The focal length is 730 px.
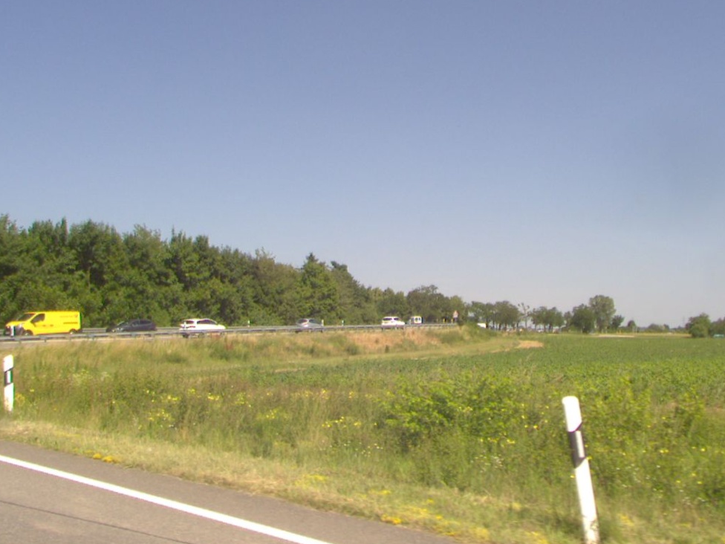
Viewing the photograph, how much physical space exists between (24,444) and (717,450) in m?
8.16

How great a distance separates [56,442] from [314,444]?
10.8ft

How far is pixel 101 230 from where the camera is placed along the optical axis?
68.8 metres

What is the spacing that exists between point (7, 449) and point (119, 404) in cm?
581

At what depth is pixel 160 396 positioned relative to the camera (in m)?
15.0

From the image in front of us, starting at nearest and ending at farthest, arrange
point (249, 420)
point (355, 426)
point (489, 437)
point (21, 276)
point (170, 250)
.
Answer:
point (489, 437) < point (355, 426) < point (249, 420) < point (21, 276) < point (170, 250)

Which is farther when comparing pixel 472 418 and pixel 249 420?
pixel 249 420

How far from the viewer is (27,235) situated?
210ft

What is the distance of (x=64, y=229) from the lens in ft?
217

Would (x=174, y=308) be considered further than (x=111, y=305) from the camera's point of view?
Yes

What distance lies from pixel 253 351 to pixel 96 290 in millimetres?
21919

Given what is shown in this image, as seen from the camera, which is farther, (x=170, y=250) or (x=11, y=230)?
(x=170, y=250)

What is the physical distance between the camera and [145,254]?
237 feet

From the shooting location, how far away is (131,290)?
67.0m

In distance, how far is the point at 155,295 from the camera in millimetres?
70301

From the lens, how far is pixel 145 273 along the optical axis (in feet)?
228

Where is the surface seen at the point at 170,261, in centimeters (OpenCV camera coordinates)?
(-1949, -89, 7423)

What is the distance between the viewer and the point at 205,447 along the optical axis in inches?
386

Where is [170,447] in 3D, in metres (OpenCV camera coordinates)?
(-2.40, 2.12, 9.06)

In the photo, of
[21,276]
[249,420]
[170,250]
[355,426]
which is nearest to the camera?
[355,426]

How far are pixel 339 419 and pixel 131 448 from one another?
3.63 meters

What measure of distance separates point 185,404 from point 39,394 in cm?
526

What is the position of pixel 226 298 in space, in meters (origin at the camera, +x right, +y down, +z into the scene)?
(-14.36, 2.78, 77.25)
